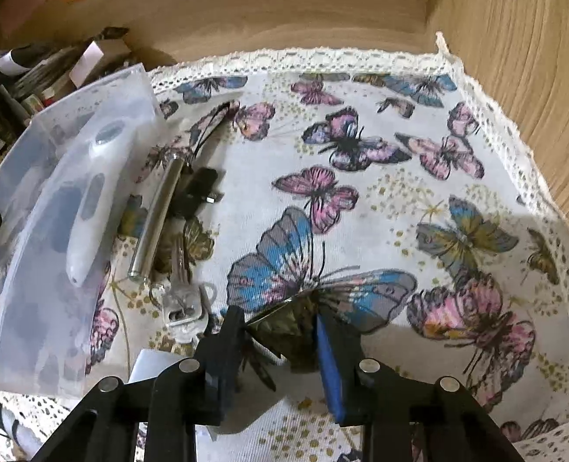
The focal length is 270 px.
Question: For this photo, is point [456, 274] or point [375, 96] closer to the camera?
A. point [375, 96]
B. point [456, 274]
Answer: B

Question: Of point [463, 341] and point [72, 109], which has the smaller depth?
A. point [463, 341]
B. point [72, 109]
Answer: A

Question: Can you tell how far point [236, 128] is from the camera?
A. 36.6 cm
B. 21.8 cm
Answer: B

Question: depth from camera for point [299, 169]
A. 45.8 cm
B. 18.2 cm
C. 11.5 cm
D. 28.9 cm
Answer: B

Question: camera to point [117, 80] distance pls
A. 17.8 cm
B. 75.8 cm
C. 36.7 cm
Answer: A

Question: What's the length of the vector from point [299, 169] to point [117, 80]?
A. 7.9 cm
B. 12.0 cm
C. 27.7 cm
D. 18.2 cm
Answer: D

